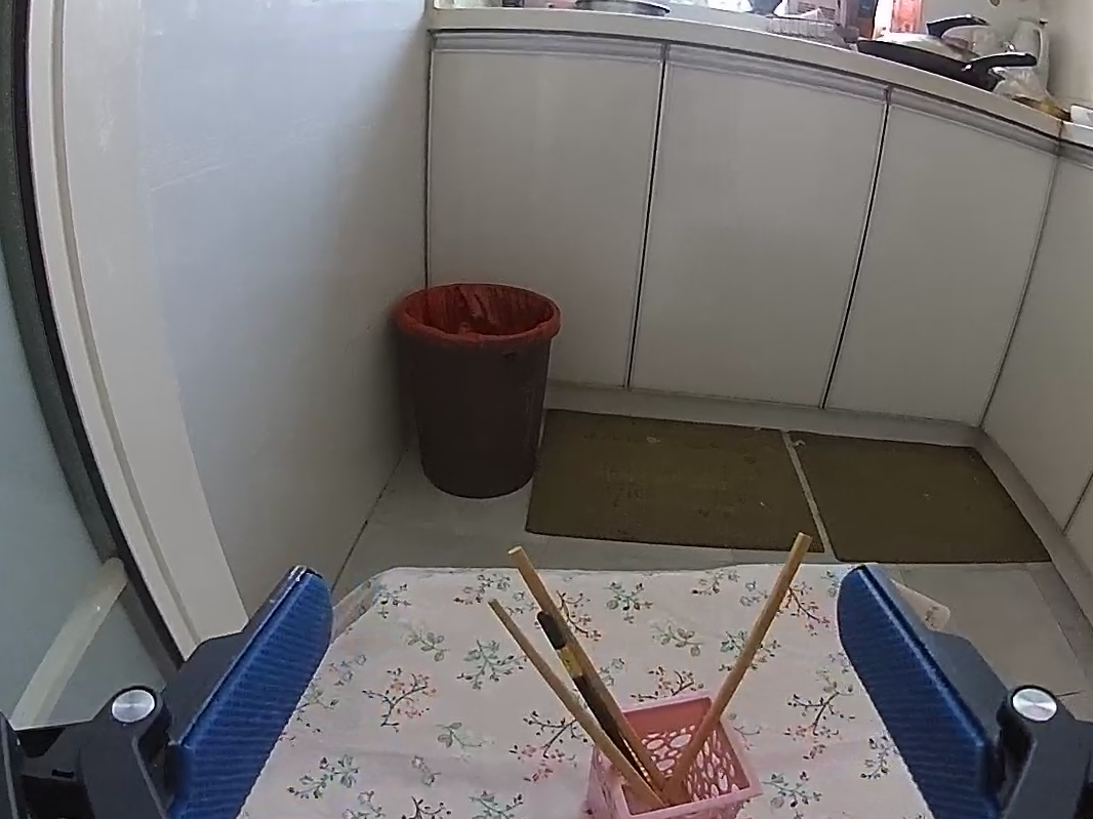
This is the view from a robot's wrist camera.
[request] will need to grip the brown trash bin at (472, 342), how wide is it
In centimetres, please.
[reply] Just about 22.1 centimetres.
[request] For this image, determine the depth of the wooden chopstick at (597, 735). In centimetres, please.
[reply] The wooden chopstick at (597, 735) sits about 28.6 centimetres away.
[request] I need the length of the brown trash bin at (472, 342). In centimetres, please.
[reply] Best guess, 36.8 centimetres.
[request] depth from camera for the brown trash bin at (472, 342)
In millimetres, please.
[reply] The brown trash bin at (472, 342) sits about 888 millimetres away.
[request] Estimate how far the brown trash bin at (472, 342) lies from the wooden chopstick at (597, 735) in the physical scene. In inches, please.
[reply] I get 26.5 inches.
